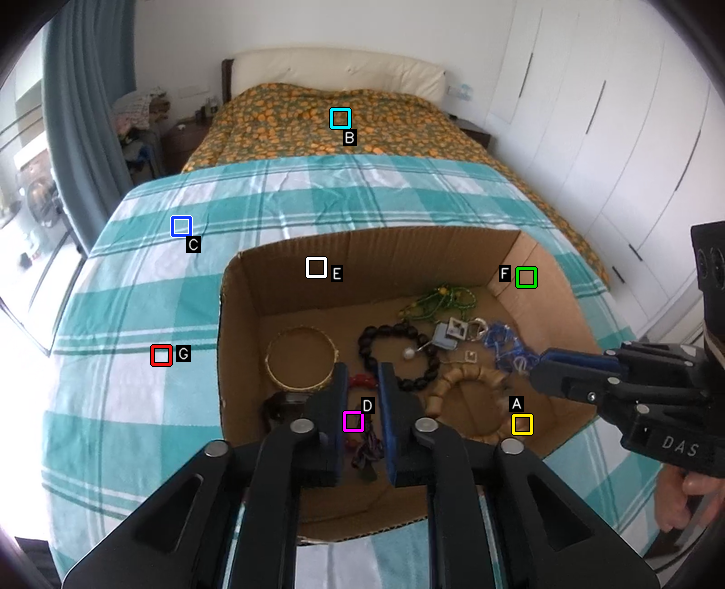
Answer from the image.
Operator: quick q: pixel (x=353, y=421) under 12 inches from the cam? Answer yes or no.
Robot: yes
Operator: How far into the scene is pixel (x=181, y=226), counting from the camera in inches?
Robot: 13.4
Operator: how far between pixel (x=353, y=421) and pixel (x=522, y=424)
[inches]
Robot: 5.8
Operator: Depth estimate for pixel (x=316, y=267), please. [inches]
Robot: 8.8
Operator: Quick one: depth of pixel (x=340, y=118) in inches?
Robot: 58.4
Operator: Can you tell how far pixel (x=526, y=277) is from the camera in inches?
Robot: 10.4
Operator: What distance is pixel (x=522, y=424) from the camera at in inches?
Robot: 7.7
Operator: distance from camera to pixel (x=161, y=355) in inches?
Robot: 8.7
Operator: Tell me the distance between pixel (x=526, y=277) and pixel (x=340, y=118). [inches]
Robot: 66.0
